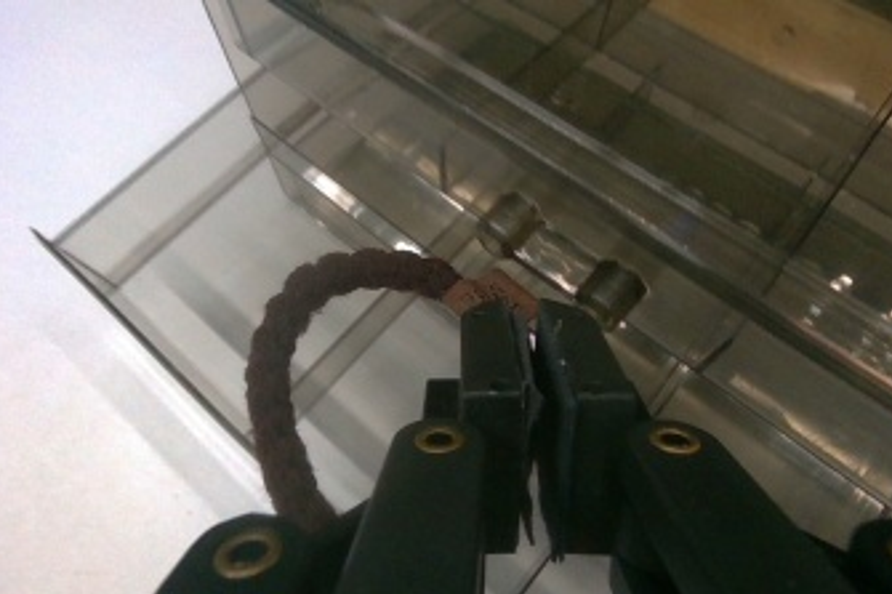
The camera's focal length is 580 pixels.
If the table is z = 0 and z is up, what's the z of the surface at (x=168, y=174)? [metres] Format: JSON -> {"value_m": 0.057}
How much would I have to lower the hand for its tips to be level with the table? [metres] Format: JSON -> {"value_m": 0.082}
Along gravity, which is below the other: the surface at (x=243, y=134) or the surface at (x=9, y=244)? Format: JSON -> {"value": "surface at (x=9, y=244)"}
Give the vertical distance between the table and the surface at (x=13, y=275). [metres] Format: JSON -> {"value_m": 0.000}
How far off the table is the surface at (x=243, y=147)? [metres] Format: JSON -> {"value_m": 0.047}
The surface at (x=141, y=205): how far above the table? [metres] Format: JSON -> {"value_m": 0.054}
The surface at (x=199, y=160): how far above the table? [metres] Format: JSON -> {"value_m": 0.053}
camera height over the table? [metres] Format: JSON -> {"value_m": 0.188}
